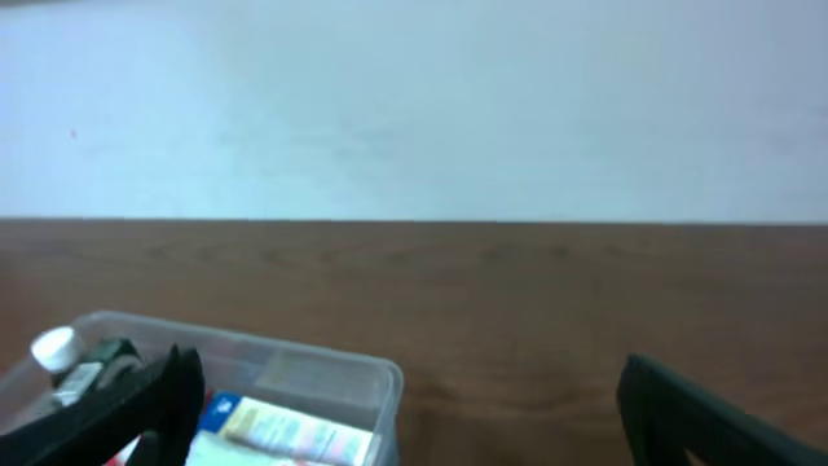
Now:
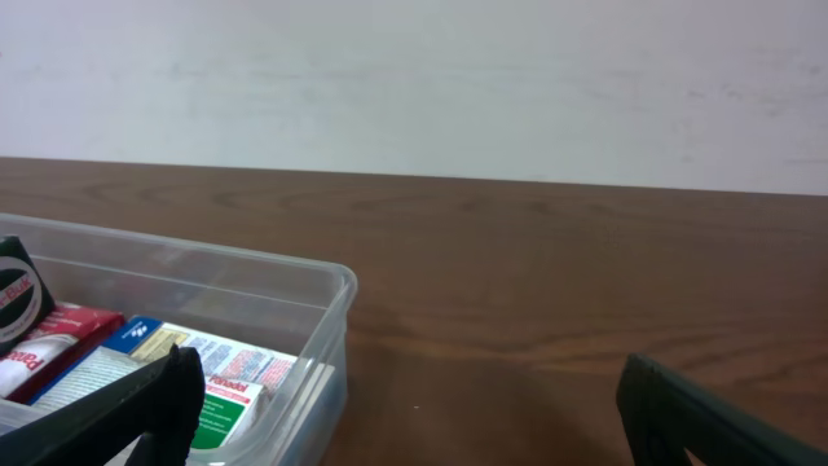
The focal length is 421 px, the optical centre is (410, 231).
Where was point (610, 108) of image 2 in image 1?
[624, 154]
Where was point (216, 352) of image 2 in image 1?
[289, 427]
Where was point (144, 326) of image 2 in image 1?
[228, 402]
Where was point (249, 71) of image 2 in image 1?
[287, 138]
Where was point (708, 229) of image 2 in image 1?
[724, 269]
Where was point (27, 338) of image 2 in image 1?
hidden
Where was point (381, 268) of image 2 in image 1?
[418, 326]
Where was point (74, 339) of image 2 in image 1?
hidden
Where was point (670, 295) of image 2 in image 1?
[684, 346]
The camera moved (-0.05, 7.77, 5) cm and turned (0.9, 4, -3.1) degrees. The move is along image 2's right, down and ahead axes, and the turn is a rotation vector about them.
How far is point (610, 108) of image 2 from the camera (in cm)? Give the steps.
Same point in image 1: (624, 154)
Lens distortion: small
Corrected for the turn = (624, 154) rotated by (-0.9, -4, 3.1) degrees = (591, 174)
Disparity in y = 174 − 108 = 66 px
Pixels from centre = 174 − 231 = -57 px
Depth = (focal length × move down − pixels from centre × move ahead) / disparity = (421 × 7.77 − (-57) × 5) / 66 = (3271.17 − (-285)) / 66 = 3556.17 / 66 = 53.9 cm
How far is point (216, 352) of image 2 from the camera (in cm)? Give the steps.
Same point in image 1: (289, 427)
Lens distortion: small
Corrected for the turn = (289, 427) rotated by (-0.9, -4, 3.1) degrees = (244, 432)
Disparity in y = 432 − 352 = 80 px
Pixels from centre = 432 − 231 = 201 px
Depth = (focal length × move down − pixels from centre × move ahead) / disparity = (421 × 7.77 − 201 × 5) / 80 = (3271.17 − 1005) / 80 = 2266.17 / 80 = 28.3 cm
